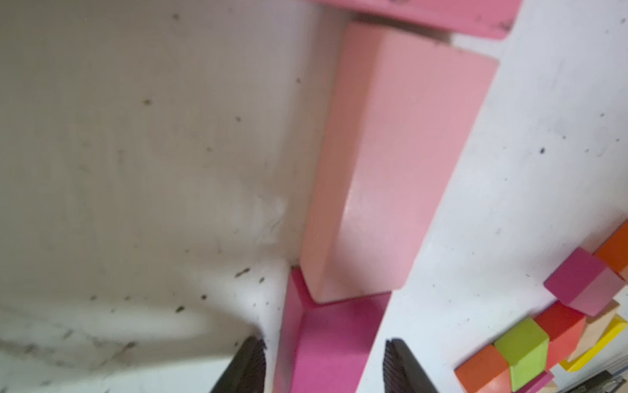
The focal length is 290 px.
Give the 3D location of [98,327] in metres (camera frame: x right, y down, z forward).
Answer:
(-0.053, 0.030, 0.075)

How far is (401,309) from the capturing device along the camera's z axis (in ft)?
0.40

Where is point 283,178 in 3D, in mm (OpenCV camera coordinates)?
(-7, -4, 71)

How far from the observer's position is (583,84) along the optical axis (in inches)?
3.44

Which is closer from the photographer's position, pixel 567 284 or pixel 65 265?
pixel 65 265

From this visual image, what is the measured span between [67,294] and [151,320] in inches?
0.78

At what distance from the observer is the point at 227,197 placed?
0.07 metres

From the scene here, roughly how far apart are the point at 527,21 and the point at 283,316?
0.10 m

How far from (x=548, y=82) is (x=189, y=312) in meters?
0.12

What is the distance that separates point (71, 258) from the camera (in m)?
0.06

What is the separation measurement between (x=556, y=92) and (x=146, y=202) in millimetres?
117

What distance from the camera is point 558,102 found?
0.09 metres

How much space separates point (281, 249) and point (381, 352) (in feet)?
0.28

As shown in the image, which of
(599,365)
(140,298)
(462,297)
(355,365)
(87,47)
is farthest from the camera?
(599,365)

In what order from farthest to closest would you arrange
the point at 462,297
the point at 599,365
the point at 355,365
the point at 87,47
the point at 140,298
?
the point at 599,365
the point at 462,297
the point at 355,365
the point at 140,298
the point at 87,47

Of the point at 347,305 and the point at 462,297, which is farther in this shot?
the point at 462,297

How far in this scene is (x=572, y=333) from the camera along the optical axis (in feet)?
0.61

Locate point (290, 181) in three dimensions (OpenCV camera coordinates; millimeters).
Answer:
(-6, -4, 72)

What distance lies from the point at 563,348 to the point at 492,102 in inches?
8.35

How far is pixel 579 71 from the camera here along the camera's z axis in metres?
0.08

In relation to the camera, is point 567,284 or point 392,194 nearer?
point 392,194

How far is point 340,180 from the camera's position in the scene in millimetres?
60

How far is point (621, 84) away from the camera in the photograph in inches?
3.70
